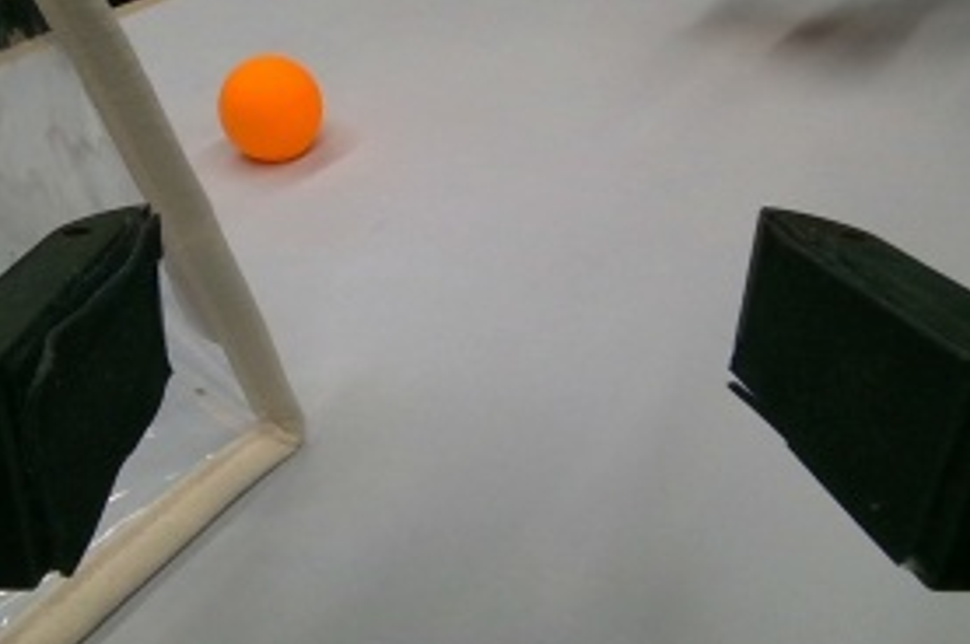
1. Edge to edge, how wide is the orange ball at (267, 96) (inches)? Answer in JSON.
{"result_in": 1.5}
